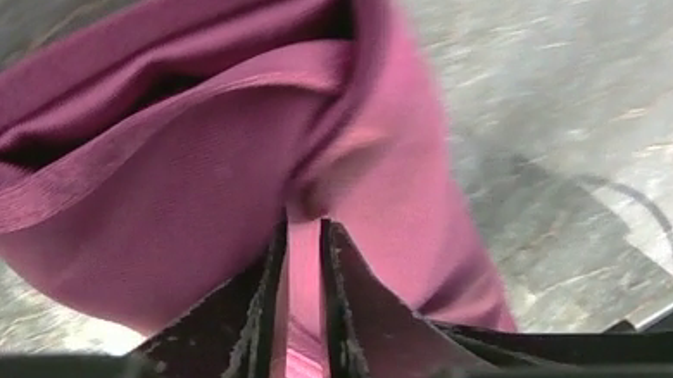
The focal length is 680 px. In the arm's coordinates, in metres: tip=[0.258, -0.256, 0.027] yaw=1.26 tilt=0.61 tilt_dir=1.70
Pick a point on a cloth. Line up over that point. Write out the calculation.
Cloth: pixel (130, 164)
Where the gripper would land: (263, 195)
Error right in the picture ≈ -0.033 m
Error up in the picture ≈ 0.030 m
Picture right, in the arm's axes = (cos(yaw), sin(yaw)) = (cos(1.26), sin(1.26)) = (0.306, 0.952)
Picture up, in the arm's axes = (-sin(yaw), cos(yaw)) = (-0.952, 0.306)
Move = error right · picture right + error up · picture up = -0.033 · (0.306, 0.952) + 0.030 · (-0.952, 0.306) = (-0.039, -0.022) m
Target = tip + move = (0.258, -0.256) + (-0.039, -0.022) = (0.219, -0.278) m
Length of the move = √((-0.039)² + (-0.022)²) = 0.045 m
Already lined up (within 0.02 m)? 0.045 ≥ 0.02, so no
